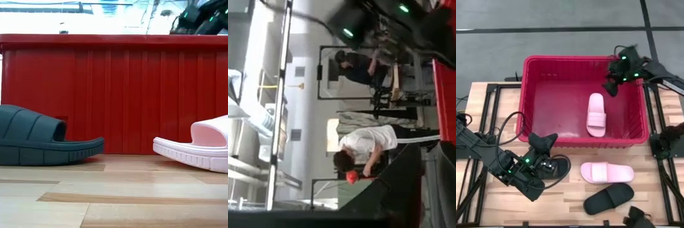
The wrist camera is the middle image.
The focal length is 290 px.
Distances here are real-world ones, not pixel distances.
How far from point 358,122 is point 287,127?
3.634 feet

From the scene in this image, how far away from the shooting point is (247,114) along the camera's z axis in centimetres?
372.0

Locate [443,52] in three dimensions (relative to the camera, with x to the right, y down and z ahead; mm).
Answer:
(155, -95, 416)

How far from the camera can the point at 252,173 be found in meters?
4.512

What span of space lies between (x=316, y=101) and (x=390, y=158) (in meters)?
1.878

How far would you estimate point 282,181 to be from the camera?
15.265 feet

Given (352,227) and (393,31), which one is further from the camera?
(393,31)

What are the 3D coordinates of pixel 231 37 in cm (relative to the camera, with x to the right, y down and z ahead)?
(-131.8, -94.9, 384.1)

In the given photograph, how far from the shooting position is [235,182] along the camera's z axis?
4.213m

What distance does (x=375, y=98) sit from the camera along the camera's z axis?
3.908m

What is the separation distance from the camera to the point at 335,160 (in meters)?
2.999

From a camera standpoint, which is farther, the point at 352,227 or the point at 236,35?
the point at 236,35

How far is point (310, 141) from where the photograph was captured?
15.439 feet

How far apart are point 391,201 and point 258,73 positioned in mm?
3980

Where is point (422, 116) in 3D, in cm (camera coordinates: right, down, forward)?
(121.0, 4.1, 413.5)

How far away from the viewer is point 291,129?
473.2 centimetres

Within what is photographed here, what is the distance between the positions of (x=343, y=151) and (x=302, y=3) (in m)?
3.030

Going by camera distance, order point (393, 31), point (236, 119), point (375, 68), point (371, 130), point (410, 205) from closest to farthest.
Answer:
point (410, 205)
point (393, 31)
point (371, 130)
point (375, 68)
point (236, 119)

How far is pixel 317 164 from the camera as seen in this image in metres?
4.663

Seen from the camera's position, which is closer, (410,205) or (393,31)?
(410,205)

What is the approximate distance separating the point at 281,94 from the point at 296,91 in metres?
0.714

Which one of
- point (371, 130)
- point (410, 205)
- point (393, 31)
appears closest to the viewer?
point (410, 205)

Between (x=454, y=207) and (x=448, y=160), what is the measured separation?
0.014 m
